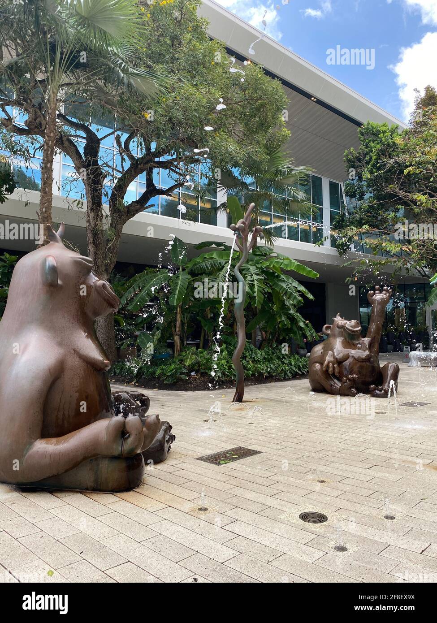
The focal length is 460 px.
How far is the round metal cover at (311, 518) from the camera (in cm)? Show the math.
Edge pixels: (298, 515), (327, 519)
Real span ≈ 20.7 cm
Span in pixels = √((327 − 298)² + (519 − 515)²) = 29 px
Distance = focal length × real span / span in pixels = 460 × 20.7 / 29 = 328.3 cm
